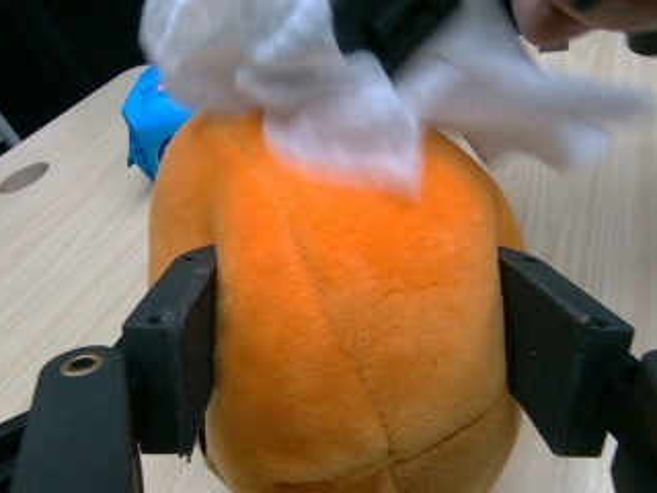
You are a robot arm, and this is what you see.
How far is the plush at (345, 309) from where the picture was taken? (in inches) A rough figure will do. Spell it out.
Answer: Three inches.
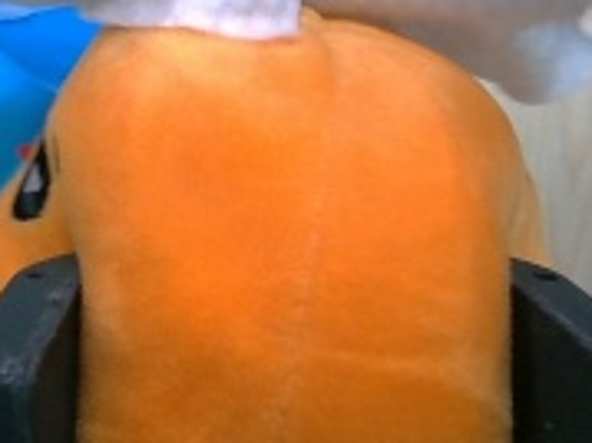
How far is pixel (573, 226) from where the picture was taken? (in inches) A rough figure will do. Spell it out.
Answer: Nine inches.
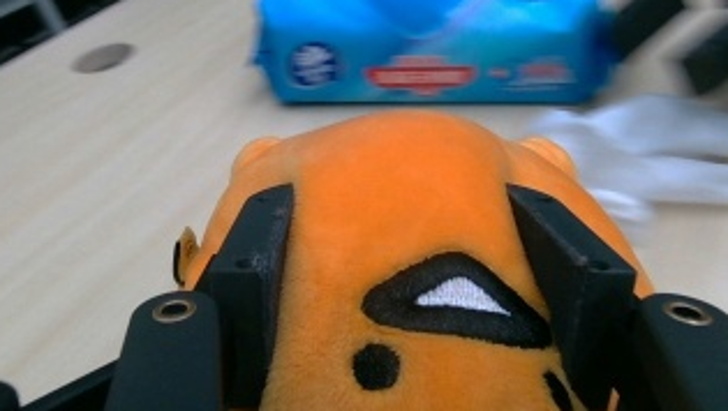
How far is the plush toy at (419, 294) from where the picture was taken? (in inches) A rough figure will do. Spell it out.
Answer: Three inches.
